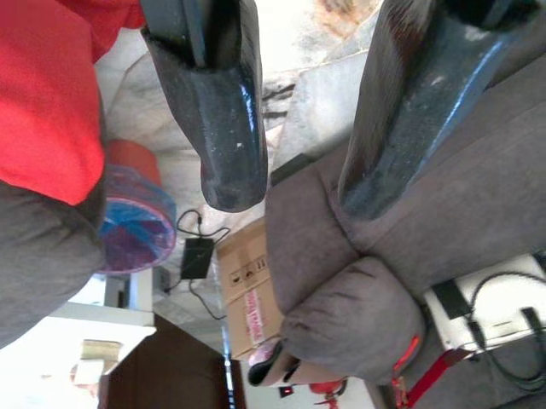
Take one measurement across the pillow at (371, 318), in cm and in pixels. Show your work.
Real span ≈ 26.8 cm
Endpoints: (319, 364), (405, 289)
Apparent span = √((405 - 319)² + (364 - 289)²) = 114 px
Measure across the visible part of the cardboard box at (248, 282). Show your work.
Real span ≈ 39.8 cm
Endpoints: (239, 231), (259, 345)
Apparent span = √((259 - 239)² + (345 - 231)²) = 116 px
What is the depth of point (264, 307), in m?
1.025
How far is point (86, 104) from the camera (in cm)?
37.4
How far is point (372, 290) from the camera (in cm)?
68.7
